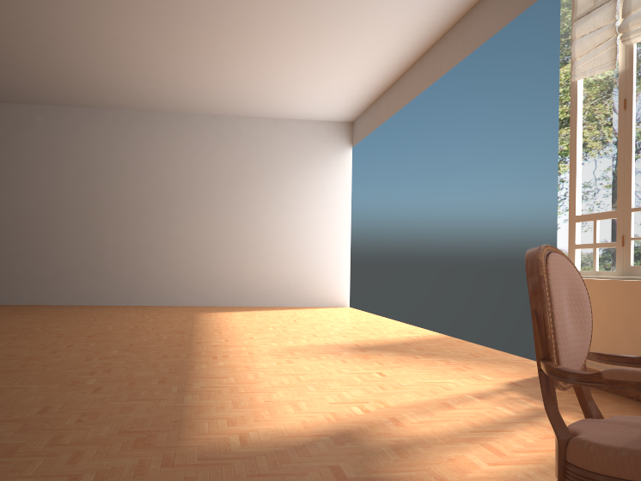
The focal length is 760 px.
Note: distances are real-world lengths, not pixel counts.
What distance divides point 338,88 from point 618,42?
818cm

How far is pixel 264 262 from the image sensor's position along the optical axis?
53.0ft

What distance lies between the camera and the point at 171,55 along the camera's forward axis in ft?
38.2

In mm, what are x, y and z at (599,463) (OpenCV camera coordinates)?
(681, 544, 1818)

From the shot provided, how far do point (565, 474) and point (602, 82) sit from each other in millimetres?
4590

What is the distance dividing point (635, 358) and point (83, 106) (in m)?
14.8

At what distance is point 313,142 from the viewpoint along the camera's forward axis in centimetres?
1640

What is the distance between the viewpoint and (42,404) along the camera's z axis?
4650 mm

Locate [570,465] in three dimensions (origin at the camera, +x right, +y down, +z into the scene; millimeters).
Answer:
(642, 576, 1911)

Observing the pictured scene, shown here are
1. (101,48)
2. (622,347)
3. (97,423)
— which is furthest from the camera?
(101,48)

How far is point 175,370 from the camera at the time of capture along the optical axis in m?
6.18

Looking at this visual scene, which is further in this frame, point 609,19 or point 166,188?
point 166,188

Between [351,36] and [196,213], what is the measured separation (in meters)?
6.69

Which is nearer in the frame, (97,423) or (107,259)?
(97,423)

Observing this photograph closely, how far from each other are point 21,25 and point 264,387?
7.31 meters

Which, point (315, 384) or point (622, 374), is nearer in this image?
point (622, 374)

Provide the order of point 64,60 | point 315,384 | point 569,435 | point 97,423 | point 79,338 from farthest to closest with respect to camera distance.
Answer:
1. point 64,60
2. point 79,338
3. point 315,384
4. point 97,423
5. point 569,435

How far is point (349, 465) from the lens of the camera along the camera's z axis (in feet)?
10.7

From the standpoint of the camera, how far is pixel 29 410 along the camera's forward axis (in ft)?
14.5

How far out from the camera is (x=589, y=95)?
6.04 meters

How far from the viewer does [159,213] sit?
15.9 metres

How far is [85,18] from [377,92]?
5.44 m

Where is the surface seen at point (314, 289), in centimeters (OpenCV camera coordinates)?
(-12, 106, 1629)
